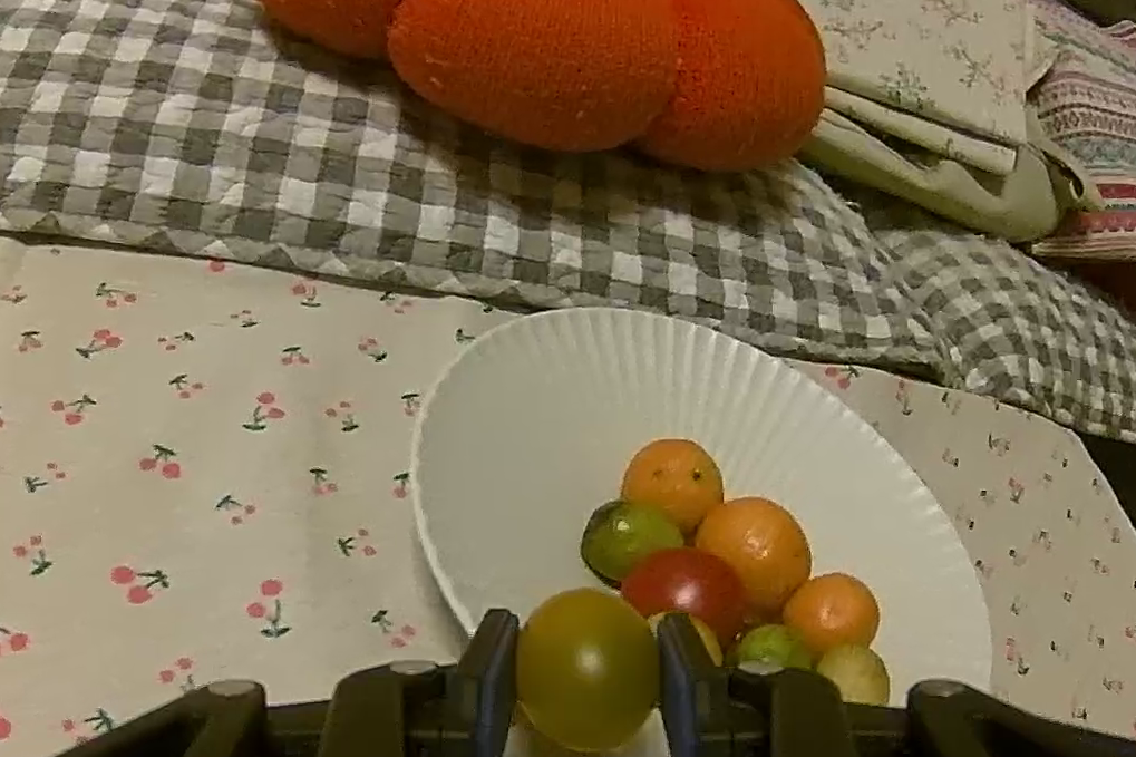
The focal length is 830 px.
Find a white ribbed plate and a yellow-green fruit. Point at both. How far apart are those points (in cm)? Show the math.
White ribbed plate: pixel (528, 433), depth ≈ 28.3 cm
Yellow-green fruit: pixel (590, 673), depth ≈ 14.0 cm
Difference in the image plane ≈ 4.7 cm
Depth difference = 28.3 - 14.0 = 14.3 cm
Total distance = sqrt(difference in the image plane^2 + depth difference^2) = sqrt(4.7^2 + 14.3^2) = 15.1 cm
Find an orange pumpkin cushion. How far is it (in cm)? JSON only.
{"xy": [553, 25], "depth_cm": 31.7}
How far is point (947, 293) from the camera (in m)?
0.54
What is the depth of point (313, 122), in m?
0.33
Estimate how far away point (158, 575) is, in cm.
21.7
